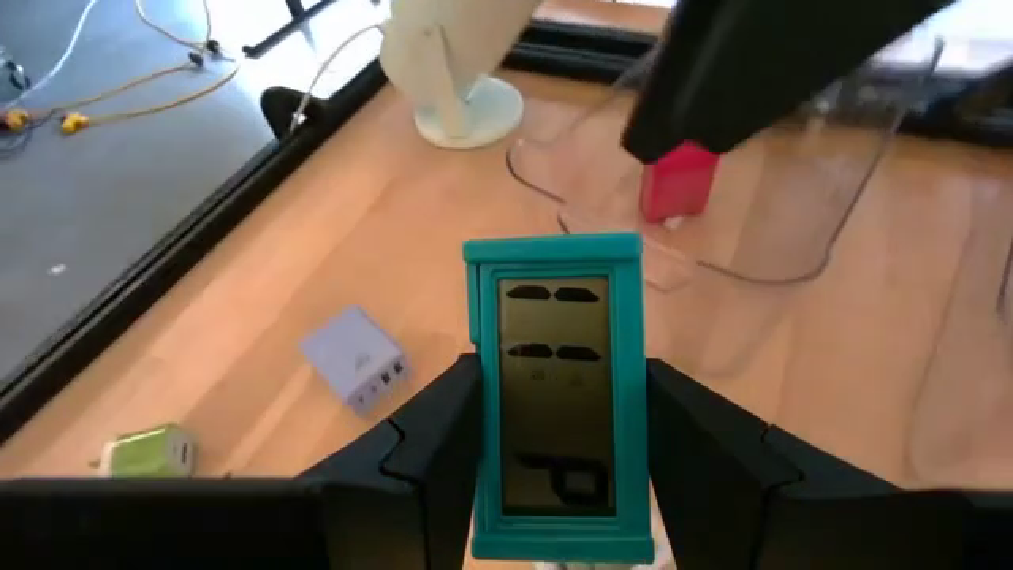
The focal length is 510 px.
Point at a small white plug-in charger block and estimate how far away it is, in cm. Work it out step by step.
Pixel: (353, 353)
Opposite edges: (328, 382), (383, 332)
Size in pixels = √((383 - 328)² + (382 - 332)²) = 74 px
True size ≈ 4.3 cm
Depth = focal length × true size / size in pixels = 510 × 4.3 / 74 = 29.6 cm
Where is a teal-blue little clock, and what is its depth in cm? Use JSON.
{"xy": [554, 285], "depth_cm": 10.1}
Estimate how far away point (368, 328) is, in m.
0.320
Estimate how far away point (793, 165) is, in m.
0.408
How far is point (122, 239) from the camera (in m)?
1.724
